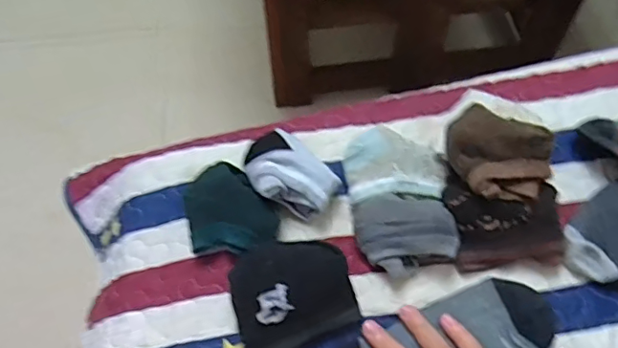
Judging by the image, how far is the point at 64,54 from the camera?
1.20 metres

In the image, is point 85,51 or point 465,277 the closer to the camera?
point 465,277

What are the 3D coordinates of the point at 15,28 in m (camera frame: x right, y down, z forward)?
(-0.682, -0.339, 1.259)

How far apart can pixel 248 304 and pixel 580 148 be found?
0.33 metres

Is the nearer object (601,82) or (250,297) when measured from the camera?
(250,297)

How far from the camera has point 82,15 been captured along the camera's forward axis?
4.195 feet

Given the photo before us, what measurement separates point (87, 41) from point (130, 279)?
35.73 inches

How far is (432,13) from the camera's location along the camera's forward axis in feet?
3.23

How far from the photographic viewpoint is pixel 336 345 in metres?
0.43

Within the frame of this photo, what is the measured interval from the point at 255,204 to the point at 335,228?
0.07 metres

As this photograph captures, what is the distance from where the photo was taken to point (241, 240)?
443mm

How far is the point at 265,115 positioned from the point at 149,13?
0.42 m

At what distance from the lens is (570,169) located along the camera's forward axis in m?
0.50

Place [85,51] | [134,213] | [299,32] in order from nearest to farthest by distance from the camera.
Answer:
[134,213]
[299,32]
[85,51]

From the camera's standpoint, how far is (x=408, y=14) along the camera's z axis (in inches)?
39.49

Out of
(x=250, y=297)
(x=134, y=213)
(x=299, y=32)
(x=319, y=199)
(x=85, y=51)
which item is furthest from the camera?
(x=85, y=51)

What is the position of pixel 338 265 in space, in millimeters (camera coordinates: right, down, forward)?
(23, 73, 430)

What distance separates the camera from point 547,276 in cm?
45.3

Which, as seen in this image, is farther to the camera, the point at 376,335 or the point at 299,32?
the point at 299,32

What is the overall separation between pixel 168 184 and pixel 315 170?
0.476 feet

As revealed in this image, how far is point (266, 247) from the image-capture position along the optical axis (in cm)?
42.8

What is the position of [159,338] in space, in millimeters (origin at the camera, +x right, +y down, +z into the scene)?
(-126, 139, 455)

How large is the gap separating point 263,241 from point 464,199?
0.17 metres
